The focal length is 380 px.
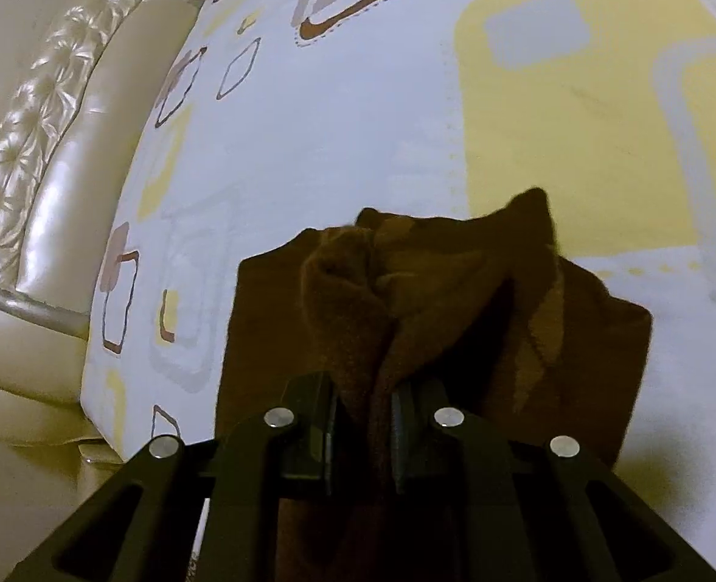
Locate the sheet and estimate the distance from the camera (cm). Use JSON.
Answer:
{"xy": [365, 101], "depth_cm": 26.4}

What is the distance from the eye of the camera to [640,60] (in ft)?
0.407

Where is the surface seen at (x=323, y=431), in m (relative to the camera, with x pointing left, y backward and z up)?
(0.008, -0.083, -0.033)

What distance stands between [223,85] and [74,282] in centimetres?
73.2

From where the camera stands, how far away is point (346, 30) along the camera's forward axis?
1.019ft

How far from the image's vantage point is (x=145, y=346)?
0.515m

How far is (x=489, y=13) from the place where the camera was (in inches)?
7.72

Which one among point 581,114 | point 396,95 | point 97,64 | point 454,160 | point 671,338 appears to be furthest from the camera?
point 97,64

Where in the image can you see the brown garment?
(426, 284)

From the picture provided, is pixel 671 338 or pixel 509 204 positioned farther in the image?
pixel 509 204

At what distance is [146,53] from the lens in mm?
961

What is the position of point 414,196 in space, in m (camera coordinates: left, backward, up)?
(-0.033, -0.213, 0.055)

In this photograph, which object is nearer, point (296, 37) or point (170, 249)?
point (296, 37)

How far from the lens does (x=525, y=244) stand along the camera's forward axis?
15.1 centimetres

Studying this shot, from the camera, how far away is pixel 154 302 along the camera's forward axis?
0.516 metres

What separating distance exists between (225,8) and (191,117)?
0.494m

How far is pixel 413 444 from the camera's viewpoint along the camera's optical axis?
83mm

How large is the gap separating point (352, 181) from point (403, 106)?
6.4cm

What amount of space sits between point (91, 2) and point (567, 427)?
1.743 metres
